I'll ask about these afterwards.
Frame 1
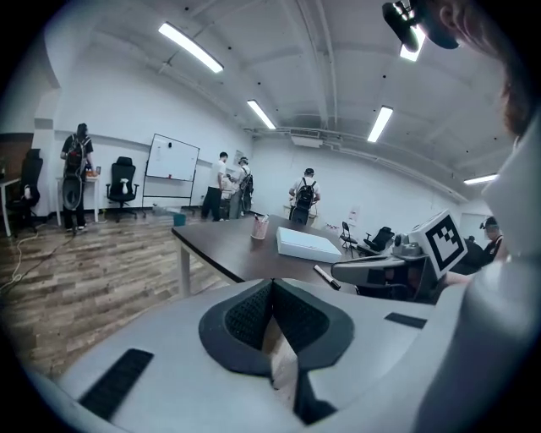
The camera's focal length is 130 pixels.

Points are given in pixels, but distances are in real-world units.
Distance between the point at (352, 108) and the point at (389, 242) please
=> 12.3 feet
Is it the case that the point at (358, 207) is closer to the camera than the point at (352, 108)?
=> nope
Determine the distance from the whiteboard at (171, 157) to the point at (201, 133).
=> 3.8 feet
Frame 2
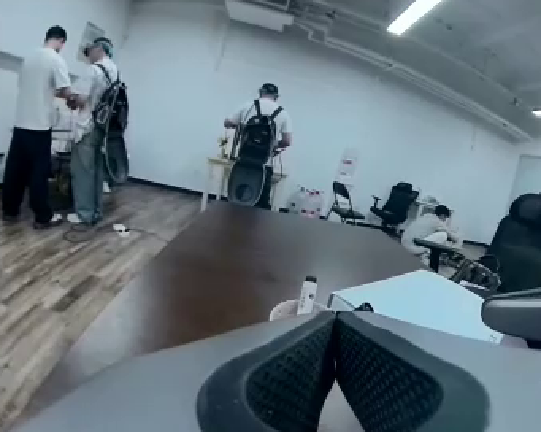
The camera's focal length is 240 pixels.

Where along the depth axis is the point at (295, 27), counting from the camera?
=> 10.6 feet
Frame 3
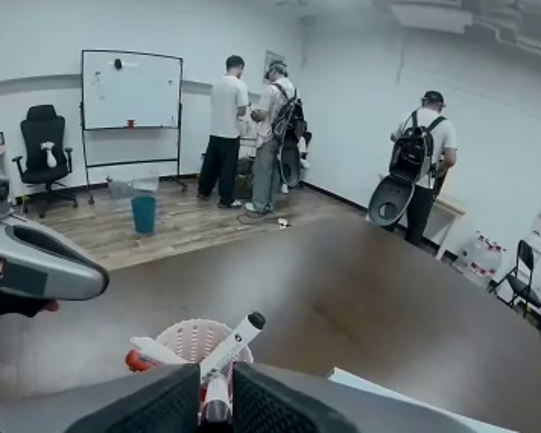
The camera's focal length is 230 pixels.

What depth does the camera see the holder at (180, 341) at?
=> 0.6 feet
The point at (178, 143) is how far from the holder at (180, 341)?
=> 10.7 feet
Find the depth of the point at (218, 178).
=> 9.8 feet
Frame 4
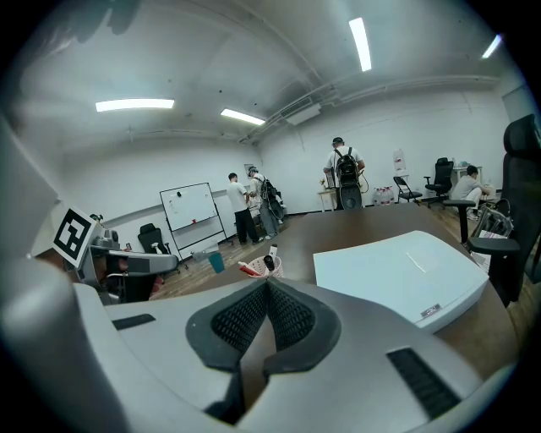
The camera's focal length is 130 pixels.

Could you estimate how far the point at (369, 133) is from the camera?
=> 7.8 feet
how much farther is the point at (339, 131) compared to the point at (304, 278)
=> 8.2 feet
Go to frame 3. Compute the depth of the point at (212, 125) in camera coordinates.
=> 8.3 feet
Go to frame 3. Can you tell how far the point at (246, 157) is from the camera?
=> 12.8 feet
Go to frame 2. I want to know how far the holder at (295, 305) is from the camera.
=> 0.9 feet
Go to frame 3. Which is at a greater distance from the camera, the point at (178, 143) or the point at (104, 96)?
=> the point at (178, 143)
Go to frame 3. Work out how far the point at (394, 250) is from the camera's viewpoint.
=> 2.4 feet
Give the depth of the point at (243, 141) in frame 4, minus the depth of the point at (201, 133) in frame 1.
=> 4.2 feet
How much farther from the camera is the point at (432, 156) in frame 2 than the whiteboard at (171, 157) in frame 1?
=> 4.2 feet
